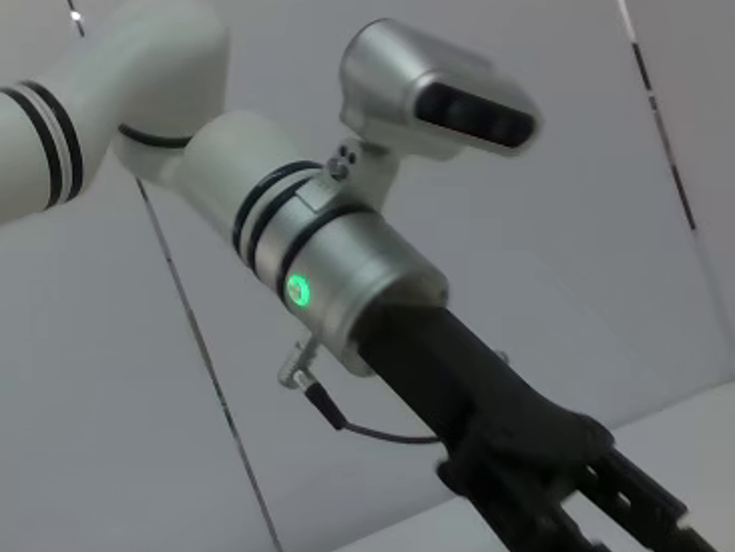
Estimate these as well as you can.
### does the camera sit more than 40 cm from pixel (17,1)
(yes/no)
yes

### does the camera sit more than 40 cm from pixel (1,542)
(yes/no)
yes

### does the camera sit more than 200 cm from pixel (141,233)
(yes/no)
no

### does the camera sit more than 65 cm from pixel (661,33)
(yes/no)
yes

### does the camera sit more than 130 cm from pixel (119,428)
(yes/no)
no

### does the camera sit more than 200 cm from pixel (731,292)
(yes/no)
no

